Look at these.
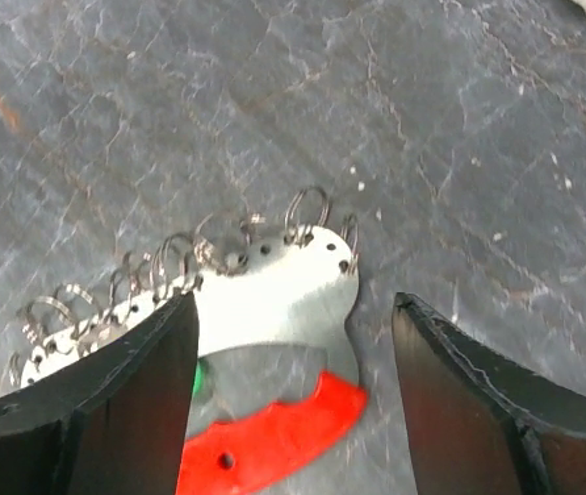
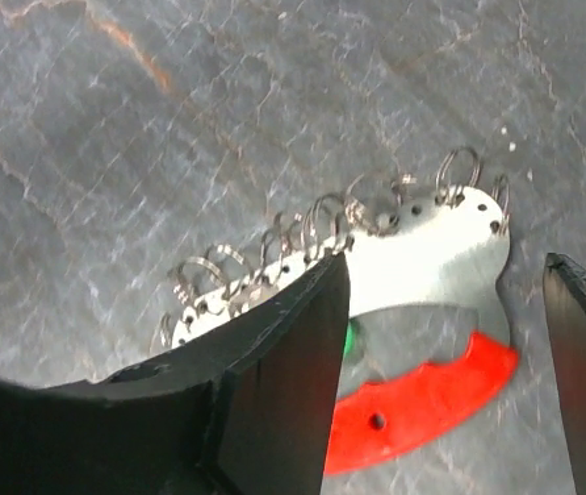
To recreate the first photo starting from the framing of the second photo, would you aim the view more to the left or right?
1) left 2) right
2) right
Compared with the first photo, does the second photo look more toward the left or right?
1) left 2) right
1) left
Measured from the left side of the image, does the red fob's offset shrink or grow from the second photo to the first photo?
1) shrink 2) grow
1) shrink
